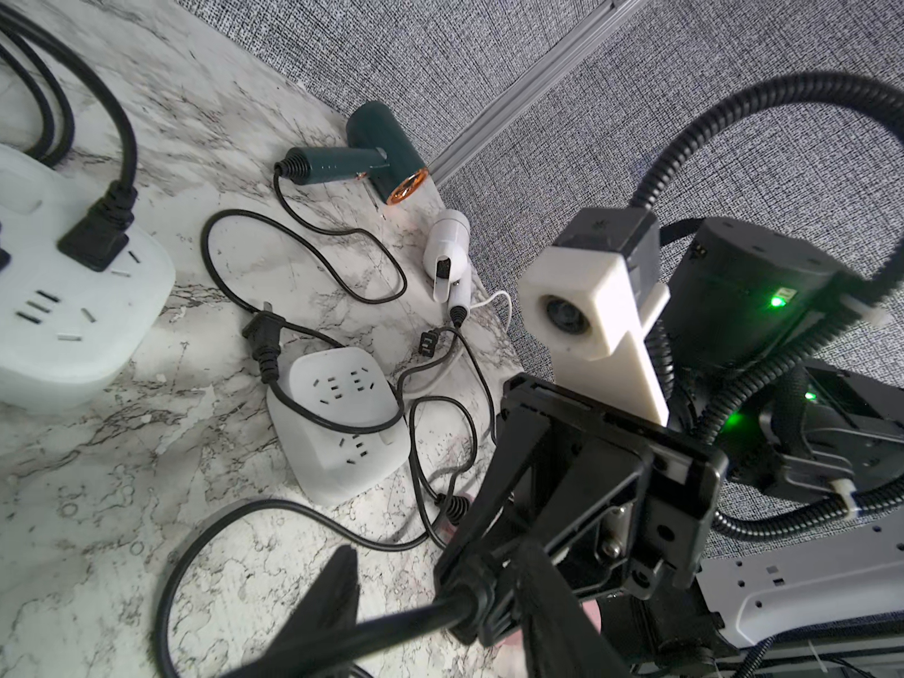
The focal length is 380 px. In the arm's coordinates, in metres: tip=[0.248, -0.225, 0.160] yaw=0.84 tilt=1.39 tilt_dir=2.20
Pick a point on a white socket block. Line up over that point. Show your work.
White socket block: pixel (34, 344)
Where the gripper would land: (167, 649)
Error right in the image ≈ -0.101 m
Error up in the image ≈ 0.072 m
Image right, in the arm's axes = (cos(yaw), sin(yaw)) = (cos(0.84), sin(0.84)) = (0.667, 0.745)
Image up, in the arm's axes = (-sin(yaw), cos(yaw)) = (-0.745, 0.667)
Move = error right * image right + error up * image up = -0.101 * (0.667, 0.745) + 0.072 * (-0.745, 0.667) = (-0.121, -0.027) m
Target = tip + move = (0.248, -0.225) + (-0.121, -0.027) = (0.127, -0.252) m
Length of the move = sqrt((-0.121)^2 + (-0.027)^2) = 0.124 m
Lined up to begin with (within 0.02 m)? 0.124 >= 0.02, so no
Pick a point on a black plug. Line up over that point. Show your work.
Black plug: pixel (260, 333)
Where the gripper would land: (167, 649)
Error right in the image ≈ -0.026 m (measured parallel to the ground, though from here the point appears right of the landing spot)
Error up in the image ≈ 0.152 m
Image right, in the arm's axes = (cos(yaw), sin(yaw)) = (cos(0.84), sin(0.84)) = (0.667, 0.745)
Image up, in the arm's axes = (-sin(yaw), cos(yaw)) = (-0.745, 0.667)
Move = error right * image right + error up * image up = -0.026 * (0.667, 0.745) + 0.152 * (-0.745, 0.667) = (-0.131, 0.082) m
Target = tip + move = (0.248, -0.225) + (-0.131, 0.082) = (0.117, -0.143) m
Length of the move = sqrt((-0.131)^2 + 0.082^2) = 0.155 m
Lined up to begin with (within 0.02 m)? 0.155 >= 0.02, so no
